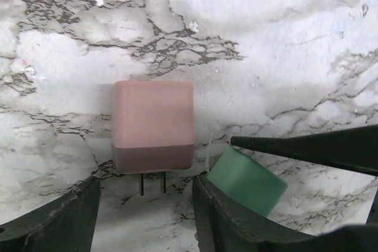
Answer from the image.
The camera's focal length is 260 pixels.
- Hey, how wide's the pink cube plug seen at (152, 124)?
- About 40 mm
